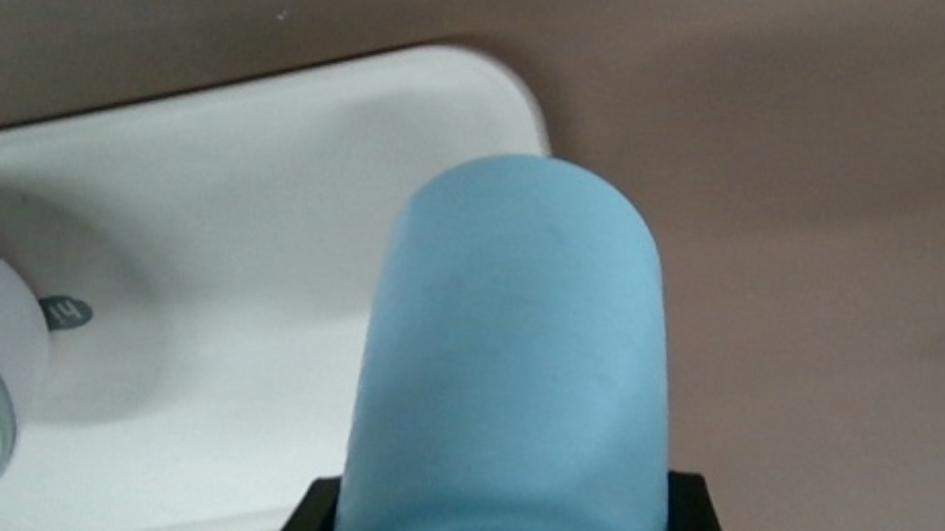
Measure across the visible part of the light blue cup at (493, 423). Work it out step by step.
Physical span ≈ 6.0 cm
Opposite edges: (353, 423), (667, 423)
Apparent span = 667 - 353 = 314 px
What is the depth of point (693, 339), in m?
0.333
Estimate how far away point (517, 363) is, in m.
0.143
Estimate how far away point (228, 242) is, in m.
0.298
